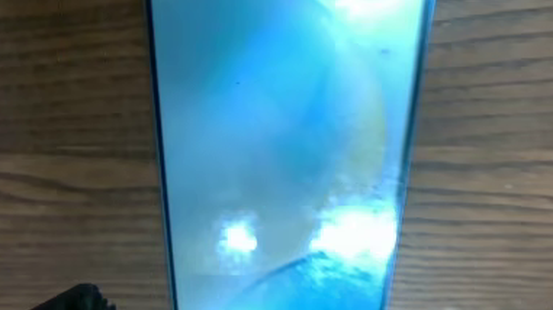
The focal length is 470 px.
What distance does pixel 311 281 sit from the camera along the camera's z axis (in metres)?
0.16

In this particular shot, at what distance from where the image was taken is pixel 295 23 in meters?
0.12

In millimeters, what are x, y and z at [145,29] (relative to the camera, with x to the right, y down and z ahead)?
(-36, -35, 137)

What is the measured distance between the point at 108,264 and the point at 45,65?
2.83 inches

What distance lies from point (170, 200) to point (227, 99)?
3.9 centimetres

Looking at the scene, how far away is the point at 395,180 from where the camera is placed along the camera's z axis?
14.4 centimetres

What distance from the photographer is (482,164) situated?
0.498 feet

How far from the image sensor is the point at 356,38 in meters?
0.12

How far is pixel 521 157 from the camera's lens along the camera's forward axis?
0.15 m

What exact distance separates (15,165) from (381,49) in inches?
4.67

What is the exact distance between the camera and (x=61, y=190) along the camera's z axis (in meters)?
0.16

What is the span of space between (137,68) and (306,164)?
0.06 metres

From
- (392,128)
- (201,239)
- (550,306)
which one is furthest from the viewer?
(550,306)

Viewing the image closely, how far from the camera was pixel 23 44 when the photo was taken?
0.14m

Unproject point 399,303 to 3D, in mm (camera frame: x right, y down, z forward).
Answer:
(48, 58, 180)

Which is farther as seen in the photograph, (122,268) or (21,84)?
(122,268)

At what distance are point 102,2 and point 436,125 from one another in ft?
0.34

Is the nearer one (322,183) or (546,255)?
(322,183)

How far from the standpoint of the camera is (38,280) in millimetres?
179

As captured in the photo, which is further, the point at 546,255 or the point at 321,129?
the point at 546,255

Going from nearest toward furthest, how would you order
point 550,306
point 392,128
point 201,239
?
point 392,128 < point 201,239 < point 550,306

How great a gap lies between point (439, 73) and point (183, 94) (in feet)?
0.25

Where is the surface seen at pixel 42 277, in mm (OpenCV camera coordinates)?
(-82, 43, 178)
